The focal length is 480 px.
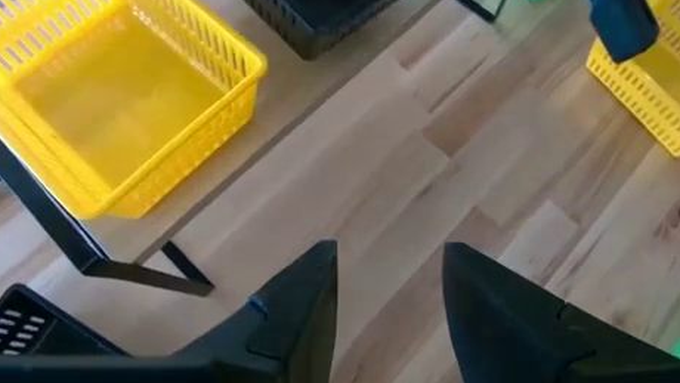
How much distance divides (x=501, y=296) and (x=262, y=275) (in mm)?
347

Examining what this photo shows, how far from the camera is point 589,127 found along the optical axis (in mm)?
458

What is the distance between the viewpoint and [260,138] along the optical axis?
0.287 metres

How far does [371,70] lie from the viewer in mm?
477

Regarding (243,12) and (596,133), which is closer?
(243,12)

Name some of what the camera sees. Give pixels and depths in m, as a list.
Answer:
- yellow basket (101, 74): 0.305 m

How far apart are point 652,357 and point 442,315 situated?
1.150 feet

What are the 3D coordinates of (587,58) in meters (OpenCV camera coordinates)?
(0.259, -0.139, 0.486)

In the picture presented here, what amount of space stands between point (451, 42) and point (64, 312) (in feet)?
1.388

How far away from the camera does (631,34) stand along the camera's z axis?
20.9cm

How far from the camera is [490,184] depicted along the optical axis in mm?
437

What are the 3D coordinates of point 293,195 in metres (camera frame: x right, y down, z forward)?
(-0.041, 0.004, 0.431)

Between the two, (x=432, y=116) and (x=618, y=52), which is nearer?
(x=618, y=52)

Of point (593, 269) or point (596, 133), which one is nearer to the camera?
point (593, 269)

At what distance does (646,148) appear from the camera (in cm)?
45.0

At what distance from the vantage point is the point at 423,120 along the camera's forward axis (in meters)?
0.458

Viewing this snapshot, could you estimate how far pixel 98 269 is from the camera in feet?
0.803

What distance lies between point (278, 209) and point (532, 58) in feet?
0.990
